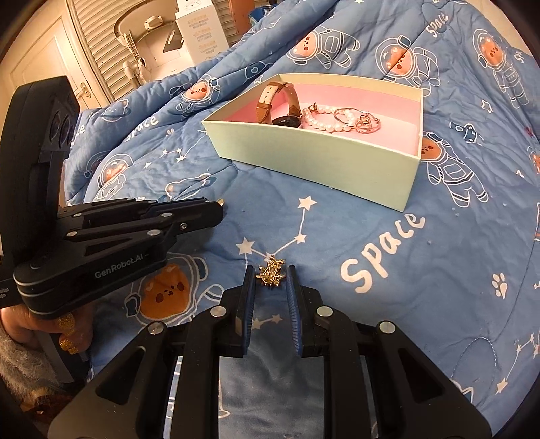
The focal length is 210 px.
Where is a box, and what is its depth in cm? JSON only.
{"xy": [375, 166], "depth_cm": 11.6}
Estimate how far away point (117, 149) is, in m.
0.27
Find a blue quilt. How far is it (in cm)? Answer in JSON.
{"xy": [364, 252], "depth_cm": 12.0}
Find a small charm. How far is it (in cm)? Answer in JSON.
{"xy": [270, 276], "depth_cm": 12.1}
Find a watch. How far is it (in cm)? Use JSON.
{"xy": [263, 108], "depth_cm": 18.9}
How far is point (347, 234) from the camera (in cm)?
13.1
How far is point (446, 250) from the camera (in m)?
0.10
